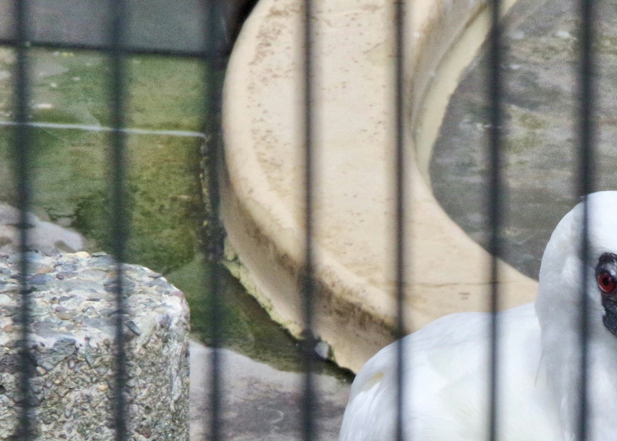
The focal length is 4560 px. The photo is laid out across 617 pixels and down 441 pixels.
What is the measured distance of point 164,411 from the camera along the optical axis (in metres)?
6.86

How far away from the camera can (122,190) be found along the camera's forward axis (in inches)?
201

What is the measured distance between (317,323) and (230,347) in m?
0.23

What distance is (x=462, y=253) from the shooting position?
11345 mm

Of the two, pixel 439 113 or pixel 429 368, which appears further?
pixel 439 113

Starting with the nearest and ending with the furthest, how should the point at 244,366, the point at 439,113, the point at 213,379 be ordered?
1. the point at 213,379
2. the point at 244,366
3. the point at 439,113

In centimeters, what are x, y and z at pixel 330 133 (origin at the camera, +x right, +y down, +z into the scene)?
(6, -24, 1265)

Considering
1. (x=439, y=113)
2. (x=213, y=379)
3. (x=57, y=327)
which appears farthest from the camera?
(x=439, y=113)

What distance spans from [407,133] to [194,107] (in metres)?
1.84

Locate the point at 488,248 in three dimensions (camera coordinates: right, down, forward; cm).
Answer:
(38, 6, 975)

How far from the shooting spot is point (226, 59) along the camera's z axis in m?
14.5

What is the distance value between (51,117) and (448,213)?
159cm

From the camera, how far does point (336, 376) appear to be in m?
11.2

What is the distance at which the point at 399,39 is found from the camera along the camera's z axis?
17.3 ft

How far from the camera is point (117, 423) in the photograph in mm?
5194

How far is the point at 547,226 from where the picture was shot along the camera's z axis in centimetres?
1323

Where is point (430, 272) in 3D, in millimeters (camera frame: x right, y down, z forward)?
(300, 128, 11167)

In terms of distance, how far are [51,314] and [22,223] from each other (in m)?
1.33

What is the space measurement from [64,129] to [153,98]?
0.52 m

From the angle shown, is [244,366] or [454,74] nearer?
[244,366]

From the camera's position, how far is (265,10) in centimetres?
1418

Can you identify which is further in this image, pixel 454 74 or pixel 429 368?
pixel 454 74

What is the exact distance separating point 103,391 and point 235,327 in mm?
5035
